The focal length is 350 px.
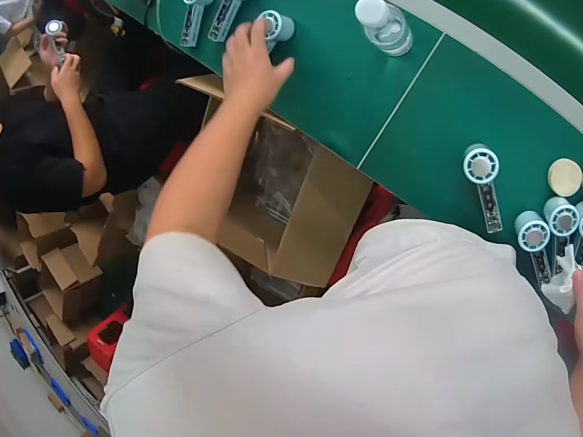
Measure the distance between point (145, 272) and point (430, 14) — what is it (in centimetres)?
58.6

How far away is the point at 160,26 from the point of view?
73.1 cm

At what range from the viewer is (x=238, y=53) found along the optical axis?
49.6 cm

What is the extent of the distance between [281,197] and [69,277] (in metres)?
2.270

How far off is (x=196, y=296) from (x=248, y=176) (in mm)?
1144

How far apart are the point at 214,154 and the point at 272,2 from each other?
0.394m

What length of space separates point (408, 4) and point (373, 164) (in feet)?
1.009

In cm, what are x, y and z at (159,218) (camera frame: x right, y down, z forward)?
(-15.7, 0.2, 38.9)

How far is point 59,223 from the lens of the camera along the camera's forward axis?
6.675ft

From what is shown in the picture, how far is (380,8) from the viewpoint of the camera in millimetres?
353

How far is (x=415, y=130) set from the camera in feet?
1.858

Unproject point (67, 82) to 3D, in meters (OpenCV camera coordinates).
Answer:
(-0.706, -0.385, 0.839)

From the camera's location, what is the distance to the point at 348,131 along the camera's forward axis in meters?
0.621

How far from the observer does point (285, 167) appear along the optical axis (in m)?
1.317

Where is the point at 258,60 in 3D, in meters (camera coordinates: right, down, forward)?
(-0.056, -0.238, 0.490)

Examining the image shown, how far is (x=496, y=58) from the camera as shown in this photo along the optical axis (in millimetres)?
463

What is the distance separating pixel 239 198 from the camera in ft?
4.656
